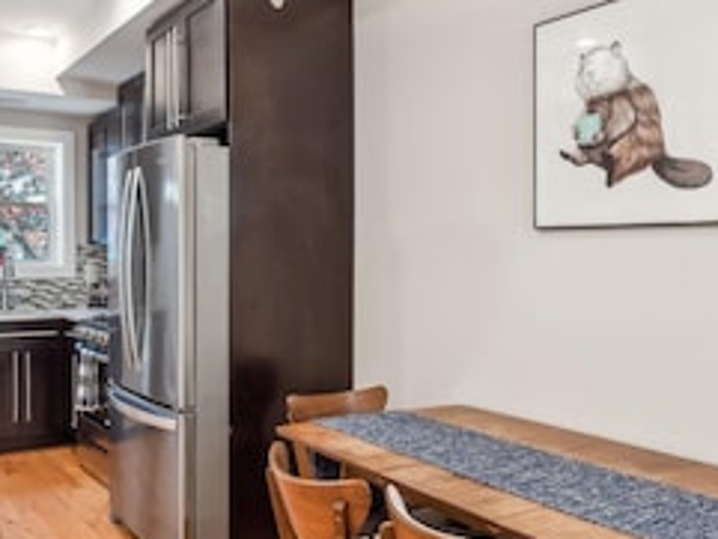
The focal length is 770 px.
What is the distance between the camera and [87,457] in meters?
4.82

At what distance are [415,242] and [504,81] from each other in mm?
768

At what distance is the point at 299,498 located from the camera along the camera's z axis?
6.17 feet

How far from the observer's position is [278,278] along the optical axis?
134 inches

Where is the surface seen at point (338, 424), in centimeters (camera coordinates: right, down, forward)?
(-9, 53, 264)

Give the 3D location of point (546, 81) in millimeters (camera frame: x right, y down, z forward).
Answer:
(626, -642, 2711)

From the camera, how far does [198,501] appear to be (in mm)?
3172

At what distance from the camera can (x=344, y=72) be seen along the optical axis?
3.58 metres

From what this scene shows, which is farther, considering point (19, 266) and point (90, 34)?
point (19, 266)

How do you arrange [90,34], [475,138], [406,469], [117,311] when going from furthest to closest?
[90,34] → [117,311] → [475,138] → [406,469]

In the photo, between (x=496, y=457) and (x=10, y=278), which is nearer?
(x=496, y=457)

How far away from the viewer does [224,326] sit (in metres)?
3.23

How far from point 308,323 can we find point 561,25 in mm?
1633

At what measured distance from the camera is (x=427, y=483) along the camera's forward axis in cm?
203

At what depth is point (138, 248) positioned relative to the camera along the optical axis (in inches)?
134

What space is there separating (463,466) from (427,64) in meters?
1.75

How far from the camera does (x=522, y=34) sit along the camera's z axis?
283 cm

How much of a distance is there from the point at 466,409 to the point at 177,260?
1.30 meters

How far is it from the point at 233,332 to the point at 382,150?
3.43 ft

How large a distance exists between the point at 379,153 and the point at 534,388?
4.23 ft

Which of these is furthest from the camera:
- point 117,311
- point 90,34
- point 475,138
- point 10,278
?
point 10,278

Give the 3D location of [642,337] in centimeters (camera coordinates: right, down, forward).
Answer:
(85, 21, 244)

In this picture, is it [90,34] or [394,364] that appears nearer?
[394,364]
